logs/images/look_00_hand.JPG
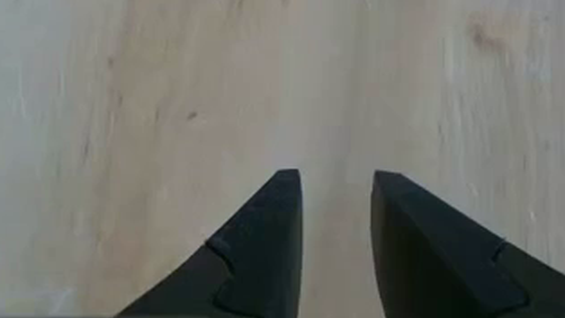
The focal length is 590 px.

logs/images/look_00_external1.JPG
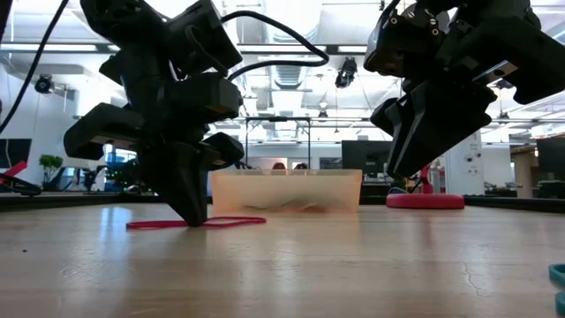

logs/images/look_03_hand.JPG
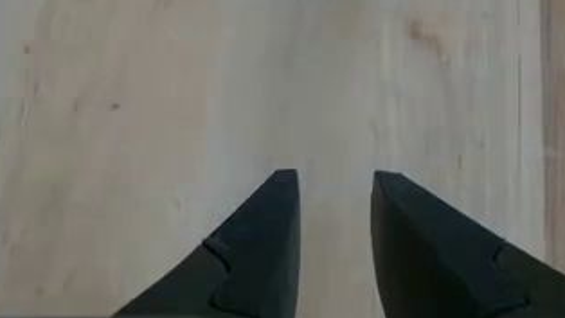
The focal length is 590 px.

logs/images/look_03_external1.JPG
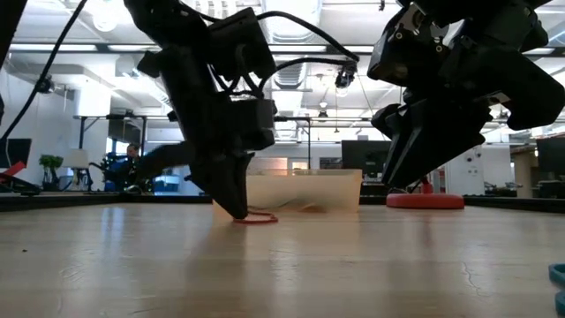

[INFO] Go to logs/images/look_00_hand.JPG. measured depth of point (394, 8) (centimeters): 16.0
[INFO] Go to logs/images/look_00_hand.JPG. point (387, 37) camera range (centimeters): 15.9
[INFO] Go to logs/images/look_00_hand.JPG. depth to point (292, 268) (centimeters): 7.7
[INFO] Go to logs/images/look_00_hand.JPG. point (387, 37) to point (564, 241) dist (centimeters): 7.0
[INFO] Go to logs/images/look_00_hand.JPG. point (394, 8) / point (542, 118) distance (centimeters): 4.9
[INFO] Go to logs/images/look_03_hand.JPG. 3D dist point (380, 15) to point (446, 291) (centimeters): 9.8
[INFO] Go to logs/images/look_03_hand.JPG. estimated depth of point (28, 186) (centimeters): 14.4
